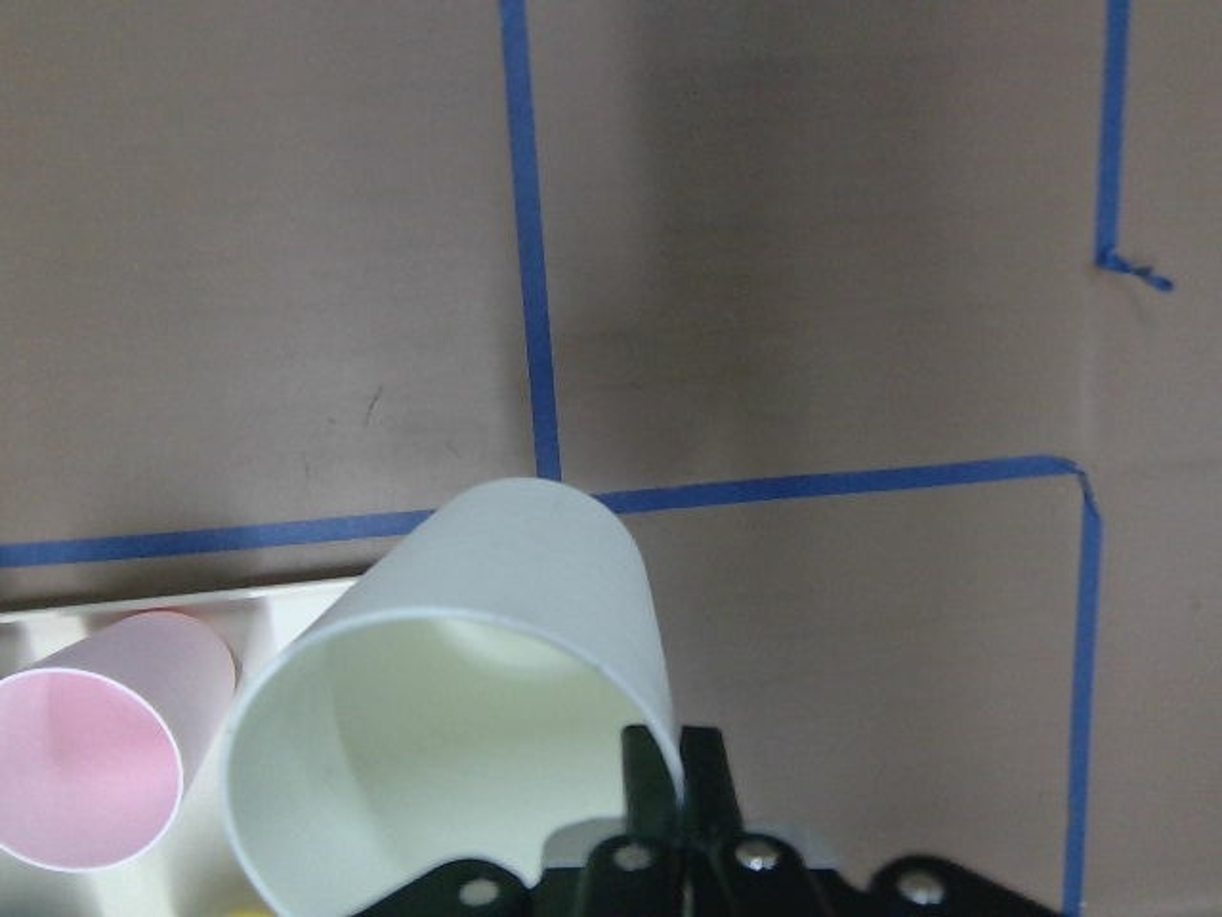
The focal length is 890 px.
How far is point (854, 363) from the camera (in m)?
0.37
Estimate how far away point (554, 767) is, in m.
0.20
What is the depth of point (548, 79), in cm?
34.2
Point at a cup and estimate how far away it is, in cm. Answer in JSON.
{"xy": [107, 725], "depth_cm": 35.2}
